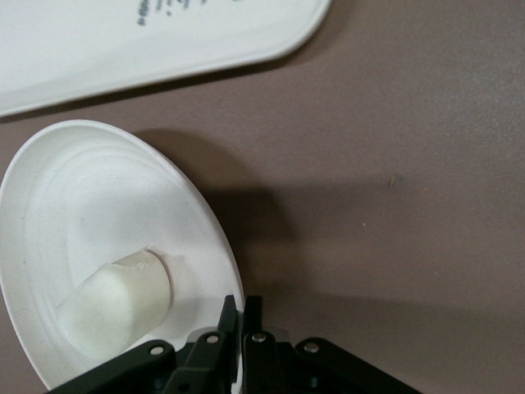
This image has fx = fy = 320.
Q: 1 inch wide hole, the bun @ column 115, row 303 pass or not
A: No
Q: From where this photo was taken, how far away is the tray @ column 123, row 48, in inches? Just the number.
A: 7.4
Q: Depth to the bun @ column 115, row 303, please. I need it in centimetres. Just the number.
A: 15.7
